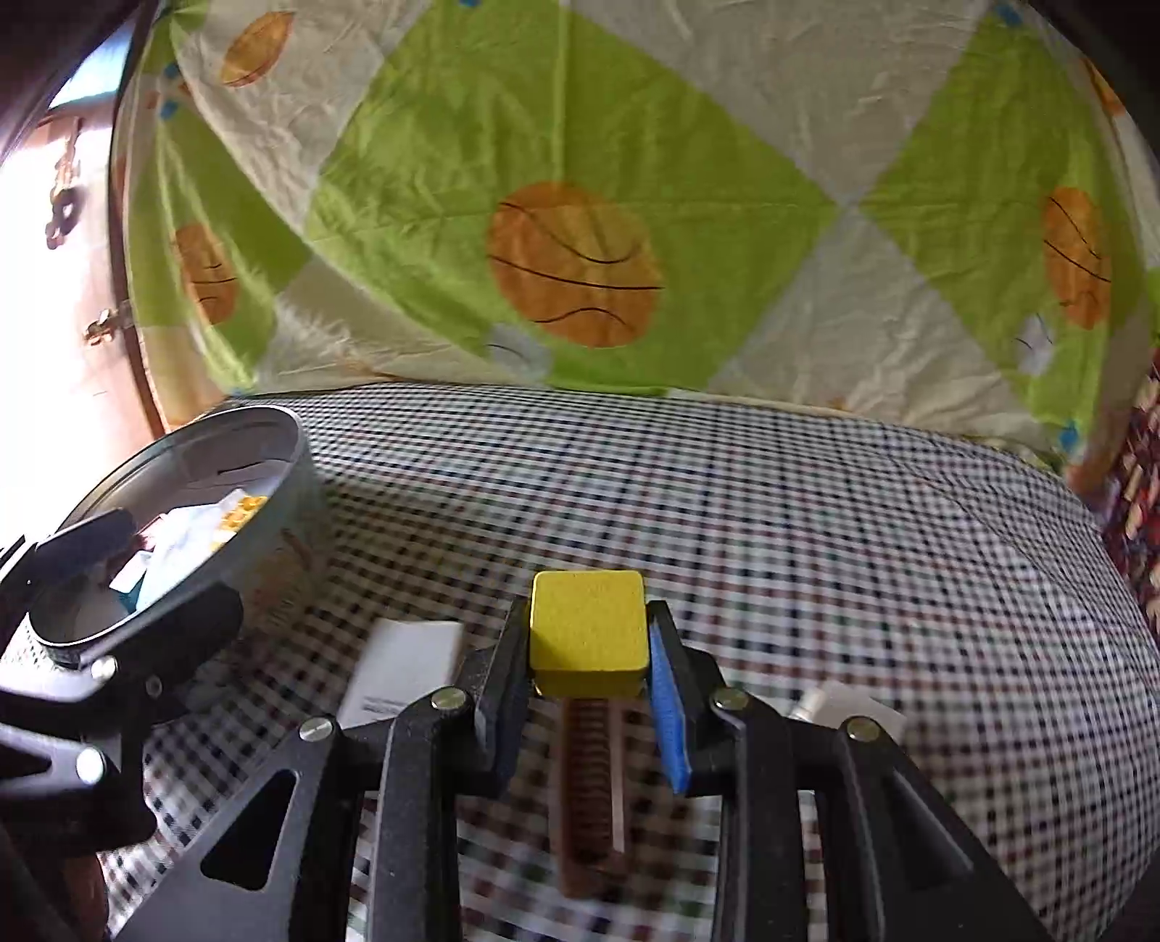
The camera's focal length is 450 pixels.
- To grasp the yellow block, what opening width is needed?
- 2.8 centimetres
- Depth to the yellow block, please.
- 10.4 centimetres
